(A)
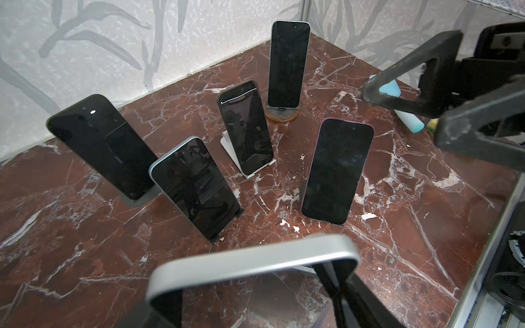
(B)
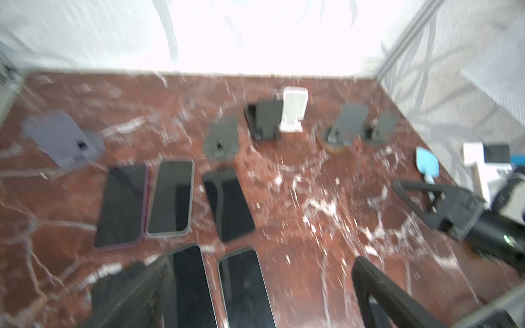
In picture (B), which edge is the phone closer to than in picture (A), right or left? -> left
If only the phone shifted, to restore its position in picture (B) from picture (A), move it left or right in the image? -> left
